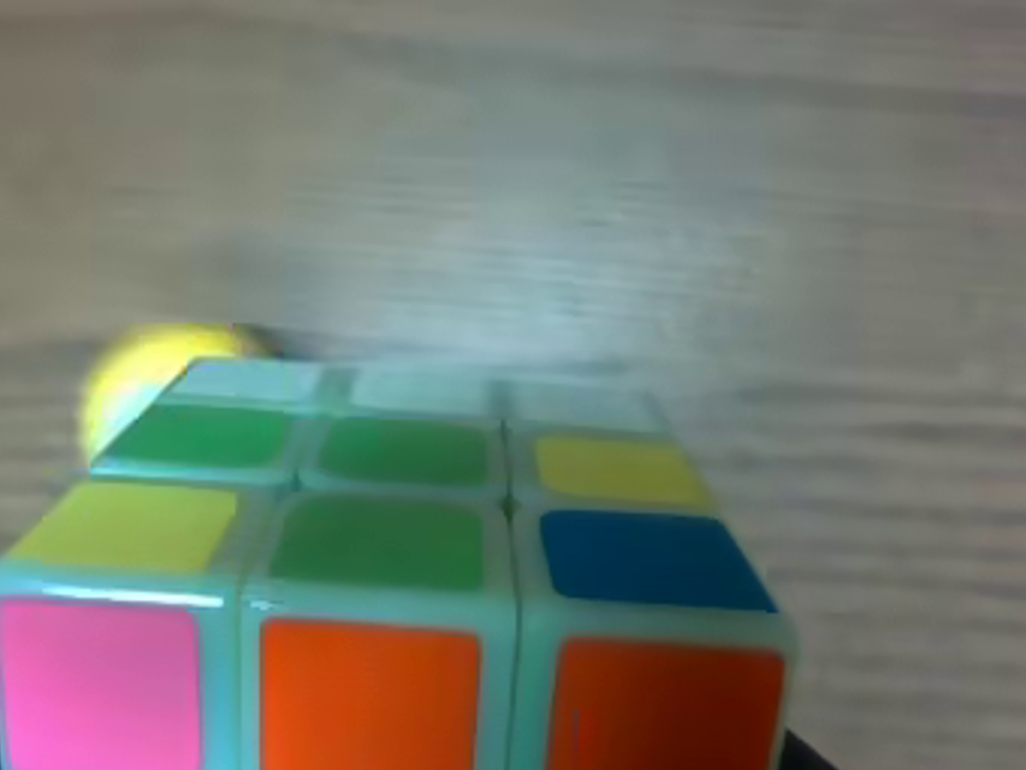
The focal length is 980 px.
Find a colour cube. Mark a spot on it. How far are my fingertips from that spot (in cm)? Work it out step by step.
Where the fingertips would meet: pixel (369, 739), depth ≈ 9.5 cm
Colour cube: pixel (375, 626), depth ≈ 6.5 cm
Ahead = object depth − fingertip depth = 6.5 − 9.5 = -3.0 cm
Right of the fingertips ≈ 0.0 cm
Down from the fingertips ≈ -1.8 cm
Total distance = √(ahead² + right² + down²) = √((-3.0)² + 0.0² + (-1.8)²) = 3.5 cm
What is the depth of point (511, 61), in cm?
28.8
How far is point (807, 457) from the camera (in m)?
0.267
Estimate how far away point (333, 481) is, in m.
0.083
